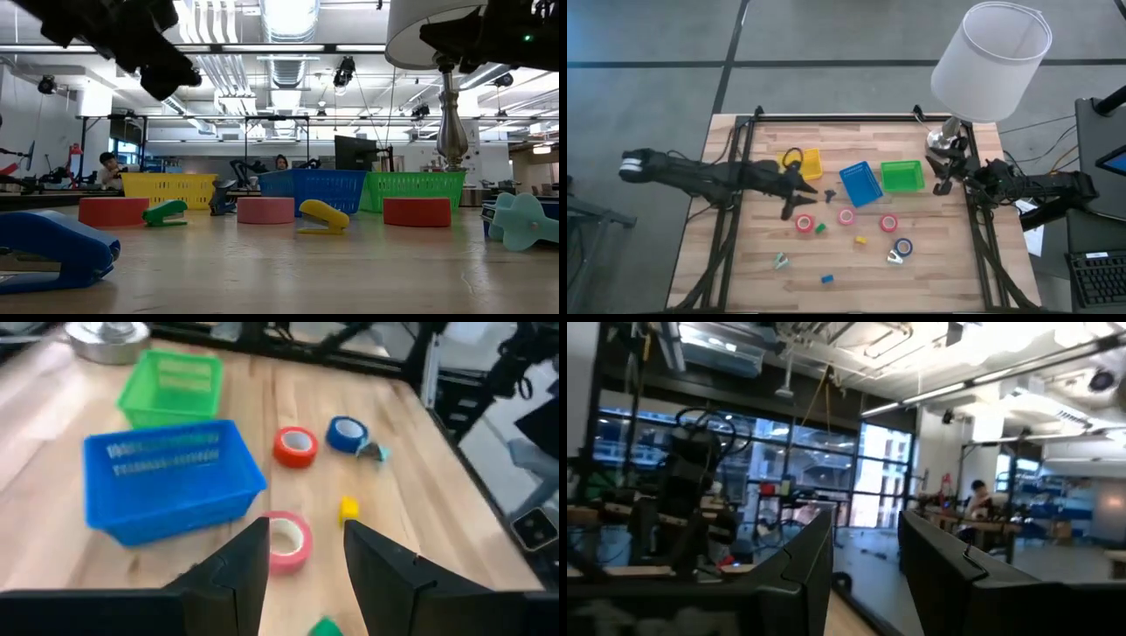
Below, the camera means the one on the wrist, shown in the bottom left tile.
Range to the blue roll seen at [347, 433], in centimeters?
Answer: 42.4
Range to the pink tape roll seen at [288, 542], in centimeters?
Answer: 30.4
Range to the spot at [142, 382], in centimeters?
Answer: 39.2
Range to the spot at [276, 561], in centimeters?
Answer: 26.2
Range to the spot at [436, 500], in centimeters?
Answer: 39.1
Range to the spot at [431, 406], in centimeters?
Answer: 58.2
